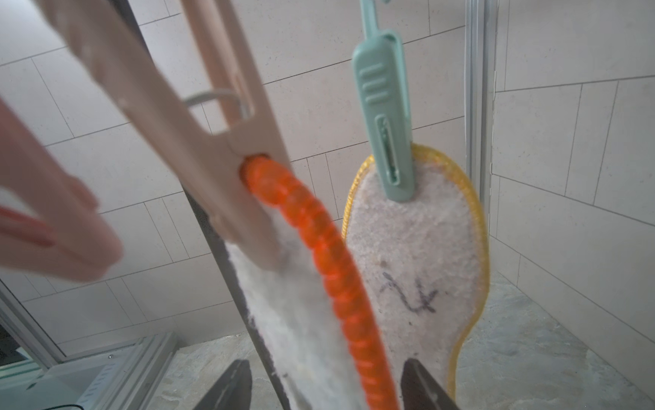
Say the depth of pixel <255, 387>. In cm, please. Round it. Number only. 42
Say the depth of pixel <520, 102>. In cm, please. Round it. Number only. 40
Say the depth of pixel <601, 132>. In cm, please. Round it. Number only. 30
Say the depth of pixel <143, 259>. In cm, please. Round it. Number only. 55
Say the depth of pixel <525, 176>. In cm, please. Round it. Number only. 41
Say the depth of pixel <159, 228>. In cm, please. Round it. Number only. 53
